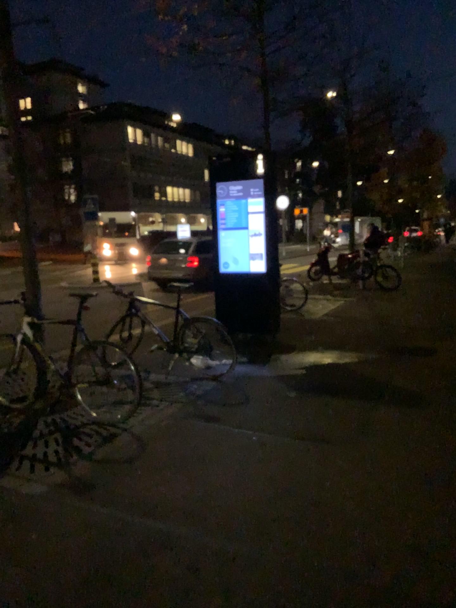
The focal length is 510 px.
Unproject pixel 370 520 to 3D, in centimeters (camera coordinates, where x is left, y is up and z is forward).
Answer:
(-74, -115, 263)

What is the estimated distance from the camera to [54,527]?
2.59 metres

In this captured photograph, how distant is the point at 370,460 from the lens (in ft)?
10.8

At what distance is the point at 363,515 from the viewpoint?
2.68 metres

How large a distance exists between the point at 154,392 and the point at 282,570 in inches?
107

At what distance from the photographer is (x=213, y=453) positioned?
3.44 metres

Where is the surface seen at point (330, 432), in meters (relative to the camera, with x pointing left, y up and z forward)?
(-0.76, -1.00, 3.78)

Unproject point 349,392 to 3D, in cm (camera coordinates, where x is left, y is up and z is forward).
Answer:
(-112, -87, 468)

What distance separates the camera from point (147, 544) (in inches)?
96.7

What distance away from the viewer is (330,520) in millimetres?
2637

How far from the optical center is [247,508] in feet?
9.04

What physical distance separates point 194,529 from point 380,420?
6.51ft

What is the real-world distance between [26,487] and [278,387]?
2.50m

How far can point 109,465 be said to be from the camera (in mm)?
3281

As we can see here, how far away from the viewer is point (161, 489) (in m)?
2.97

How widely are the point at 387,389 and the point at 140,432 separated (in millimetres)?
2327
